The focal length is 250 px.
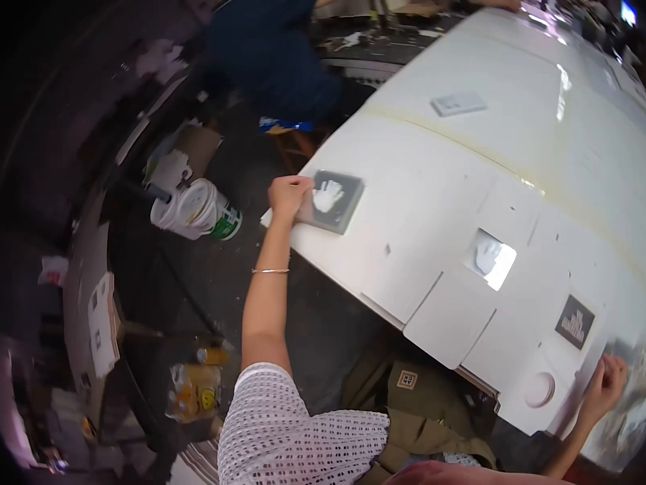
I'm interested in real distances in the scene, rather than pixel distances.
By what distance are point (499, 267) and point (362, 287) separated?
0.795ft

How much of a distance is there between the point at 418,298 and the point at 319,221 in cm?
24.4

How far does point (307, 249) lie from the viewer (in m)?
0.507

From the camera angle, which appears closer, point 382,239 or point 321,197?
point 382,239

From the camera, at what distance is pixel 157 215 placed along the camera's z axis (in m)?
1.458

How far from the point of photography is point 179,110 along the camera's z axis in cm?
174.6

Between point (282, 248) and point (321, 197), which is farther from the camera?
point (321, 197)

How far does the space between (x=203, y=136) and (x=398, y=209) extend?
2.183 metres

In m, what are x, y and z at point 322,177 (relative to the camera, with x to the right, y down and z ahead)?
(-0.002, -0.138, 0.517)

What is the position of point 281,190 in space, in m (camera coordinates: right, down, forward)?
(-0.080, -0.101, 0.473)

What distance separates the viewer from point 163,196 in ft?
4.686

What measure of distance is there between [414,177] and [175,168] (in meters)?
2.088

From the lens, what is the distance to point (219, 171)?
6.337 ft

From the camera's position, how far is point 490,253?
350 millimetres

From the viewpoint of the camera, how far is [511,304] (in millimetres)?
320

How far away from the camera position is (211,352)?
128.1 centimetres

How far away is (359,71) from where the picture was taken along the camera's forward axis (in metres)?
0.894

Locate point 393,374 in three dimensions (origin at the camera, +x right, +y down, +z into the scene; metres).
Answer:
(0.135, 0.256, 0.421)

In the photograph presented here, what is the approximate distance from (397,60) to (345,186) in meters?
0.717

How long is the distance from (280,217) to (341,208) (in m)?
0.117
